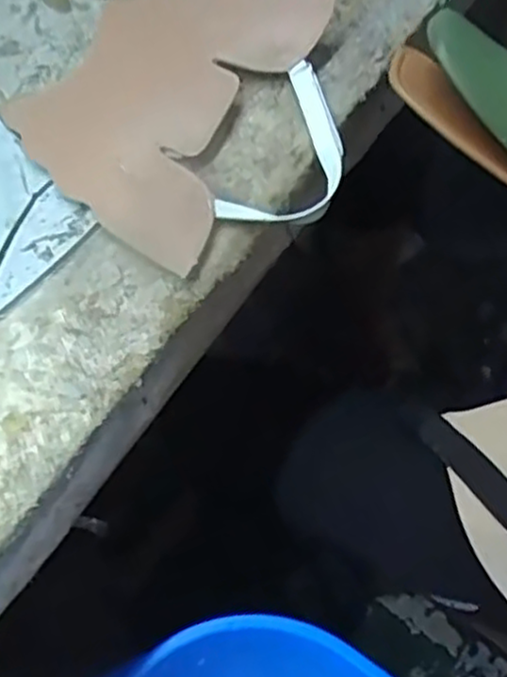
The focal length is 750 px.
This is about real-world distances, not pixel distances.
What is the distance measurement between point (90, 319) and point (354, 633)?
71.5 cm

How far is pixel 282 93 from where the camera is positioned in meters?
0.46

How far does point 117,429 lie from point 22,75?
23.2 centimetres

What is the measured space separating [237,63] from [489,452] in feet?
1.02

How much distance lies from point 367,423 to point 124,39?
32.2 centimetres

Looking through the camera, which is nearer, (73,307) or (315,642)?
(73,307)

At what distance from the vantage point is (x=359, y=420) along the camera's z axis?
0.57 metres

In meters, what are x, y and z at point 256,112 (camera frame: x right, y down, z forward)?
(0.002, -0.136, 0.450)

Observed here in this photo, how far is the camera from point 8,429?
1.221 ft

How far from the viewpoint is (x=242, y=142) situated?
1.460ft

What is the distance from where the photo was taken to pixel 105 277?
405 millimetres

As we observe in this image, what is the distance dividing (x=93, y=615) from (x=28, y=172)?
65.2cm

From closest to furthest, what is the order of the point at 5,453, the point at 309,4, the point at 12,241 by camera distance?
the point at 5,453 < the point at 12,241 < the point at 309,4

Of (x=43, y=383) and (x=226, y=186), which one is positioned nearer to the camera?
(x=43, y=383)

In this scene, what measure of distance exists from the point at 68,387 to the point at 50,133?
15.2 cm

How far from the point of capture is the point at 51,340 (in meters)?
0.39

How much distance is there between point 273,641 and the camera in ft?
1.82

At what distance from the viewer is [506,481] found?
504 mm

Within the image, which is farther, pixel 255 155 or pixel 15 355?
pixel 255 155

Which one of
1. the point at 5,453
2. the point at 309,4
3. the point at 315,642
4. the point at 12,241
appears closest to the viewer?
the point at 5,453

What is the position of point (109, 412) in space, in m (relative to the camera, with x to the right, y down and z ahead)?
(-0.074, 0.038, 0.382)

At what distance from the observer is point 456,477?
0.51 meters

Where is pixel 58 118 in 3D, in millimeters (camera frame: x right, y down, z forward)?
(-113, -127, 429)
